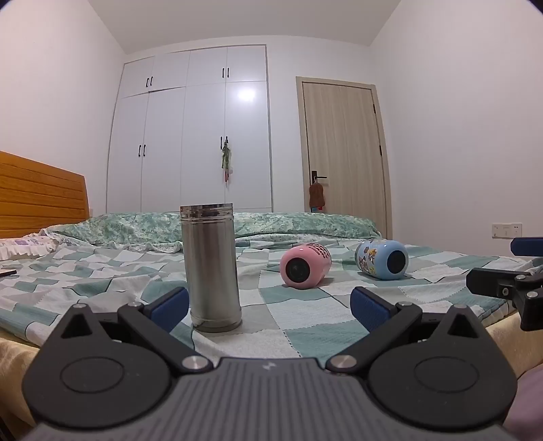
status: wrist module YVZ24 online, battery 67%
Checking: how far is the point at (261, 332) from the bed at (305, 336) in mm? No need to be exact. 49 millimeters.
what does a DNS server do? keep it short turns domain names into IP addresses
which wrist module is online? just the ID YVZ24
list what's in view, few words bed, metal cylinder, red cylinder, blue cylinder, wardrobe, door, wall socket, gripper
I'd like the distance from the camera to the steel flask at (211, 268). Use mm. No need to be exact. 269 millimeters.
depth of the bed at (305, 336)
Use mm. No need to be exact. 240 millimeters.
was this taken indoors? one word Yes
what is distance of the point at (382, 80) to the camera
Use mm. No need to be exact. 2322 millimeters.
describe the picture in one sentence A gripper camera looks across a bed with a checked cover, where a shiny metal cylinder, a pinkish-red cylinder and a blue cylinder sit in front of a white wardrobe and a wooden door.
